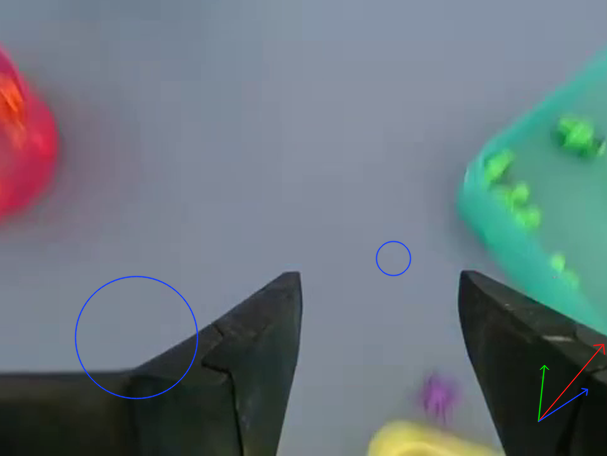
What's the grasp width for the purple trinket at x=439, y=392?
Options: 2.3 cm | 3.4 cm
2.3 cm
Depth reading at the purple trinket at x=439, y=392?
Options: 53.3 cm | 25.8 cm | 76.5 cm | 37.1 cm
25.8 cm
